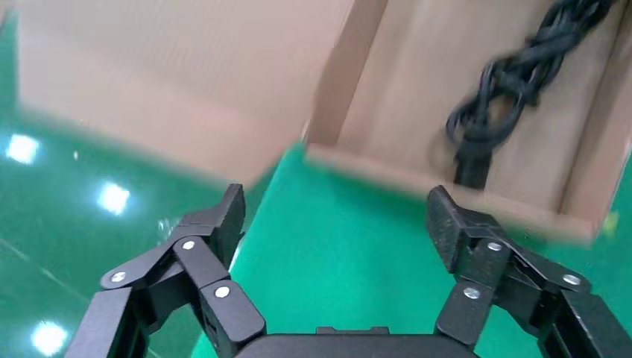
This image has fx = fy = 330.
(1) Looking at this photo, what's the depth of the spot at x=106, y=248?
Solution: Around 13.1 inches
(2) Find the depth of the spot at x=4, y=199.
Solution: Around 15.2 inches
(3) What distance is the spot at x=505, y=174 from the camera at?
Solution: Around 9.2 inches
(4) How far away from the viewer does the spot at x=519, y=154 sit?
Solution: Around 9.2 inches
(5) depth from camera for the spot at x=115, y=283
Solution: Around 3.7 inches
